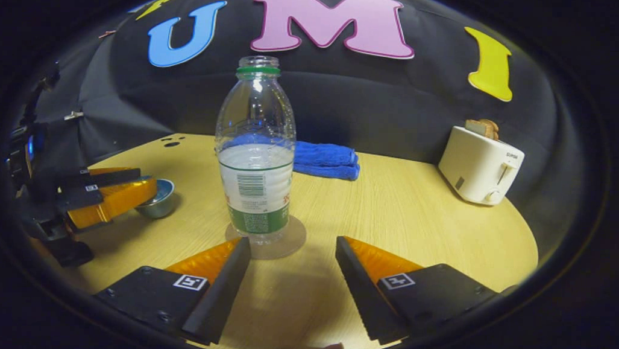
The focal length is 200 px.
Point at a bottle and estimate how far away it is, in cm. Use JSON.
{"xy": [255, 135], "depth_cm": 14.2}
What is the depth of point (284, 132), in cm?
15.1
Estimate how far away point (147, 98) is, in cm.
57.8
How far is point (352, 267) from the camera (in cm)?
10.6
